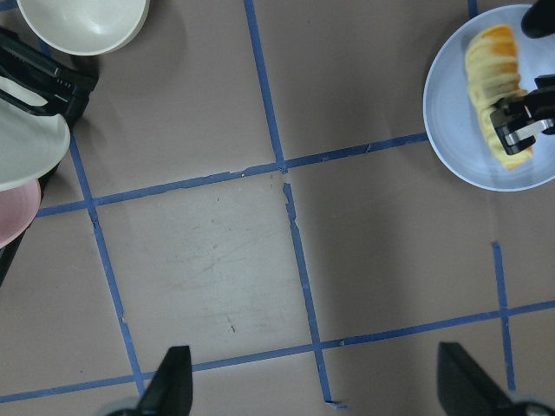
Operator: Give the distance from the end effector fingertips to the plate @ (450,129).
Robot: approx. 388 millimetres
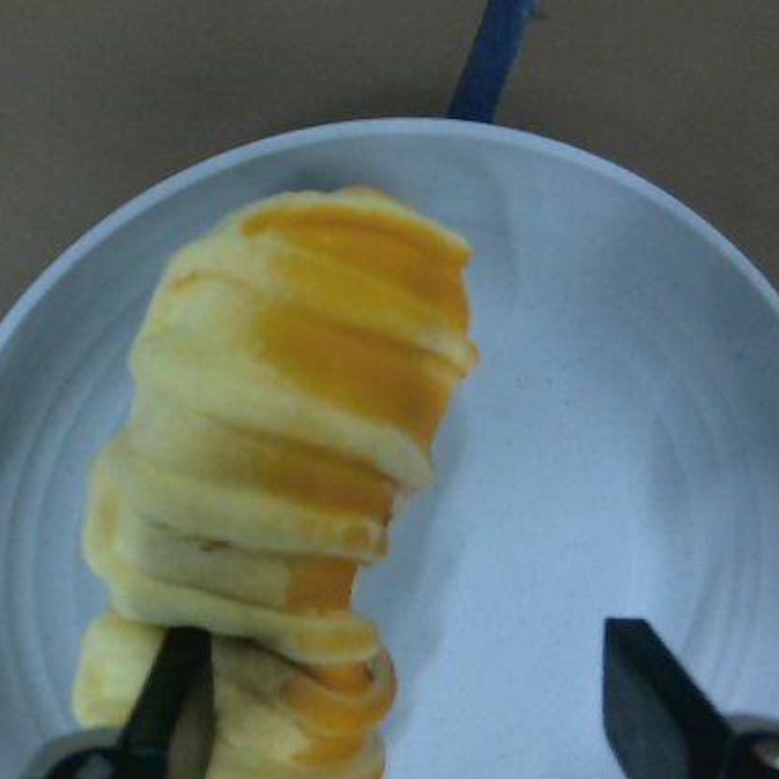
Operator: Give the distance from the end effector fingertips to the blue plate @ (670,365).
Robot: approx. 90 millimetres
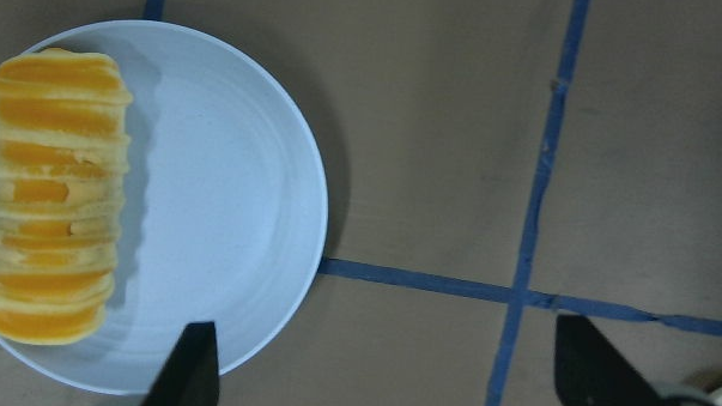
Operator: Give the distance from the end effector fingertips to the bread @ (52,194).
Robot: approx. 187 millimetres
